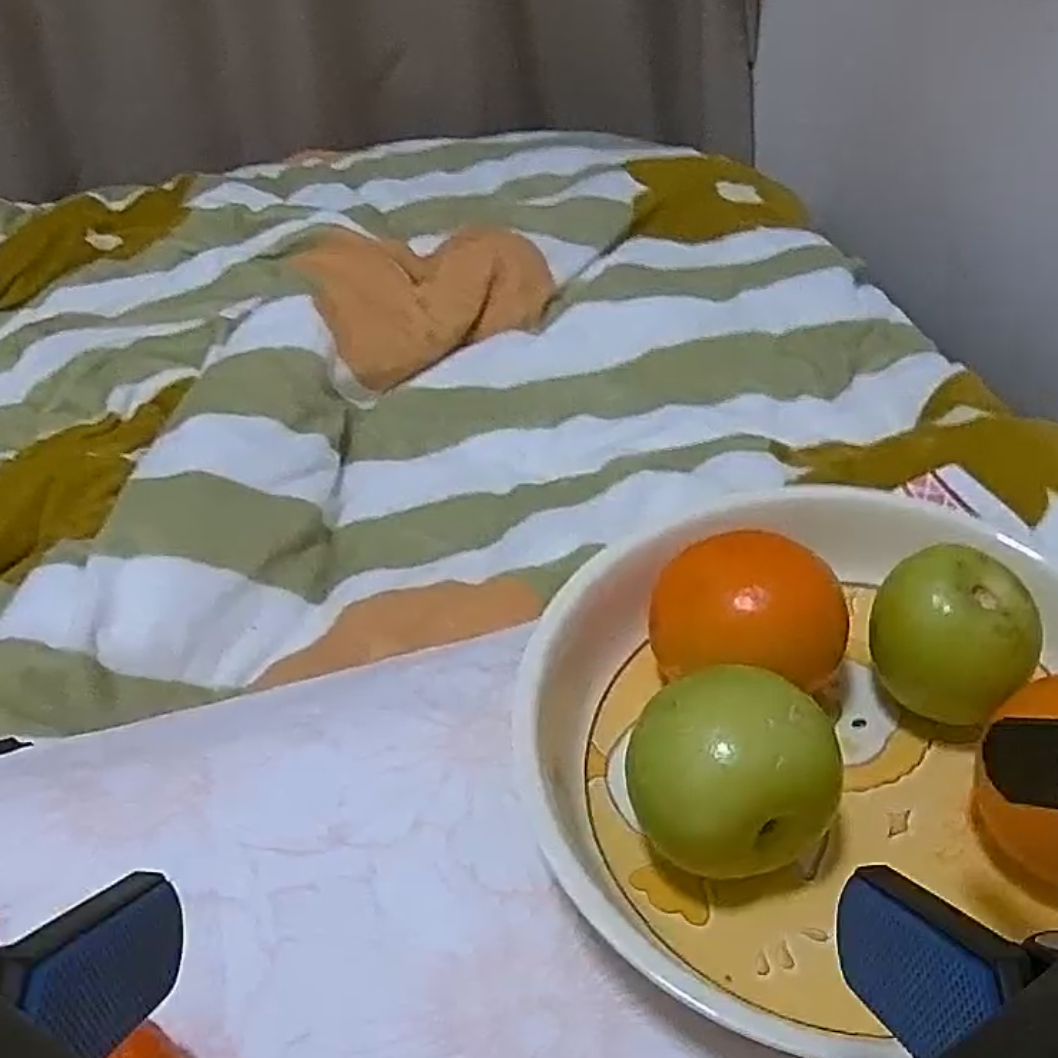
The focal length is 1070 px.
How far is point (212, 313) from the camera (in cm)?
85.6
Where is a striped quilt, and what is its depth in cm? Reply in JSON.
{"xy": [95, 461], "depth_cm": 68.1}
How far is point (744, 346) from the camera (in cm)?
79.2
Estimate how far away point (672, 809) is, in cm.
24.9
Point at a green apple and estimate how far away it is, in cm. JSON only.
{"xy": [729, 764], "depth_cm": 24.5}
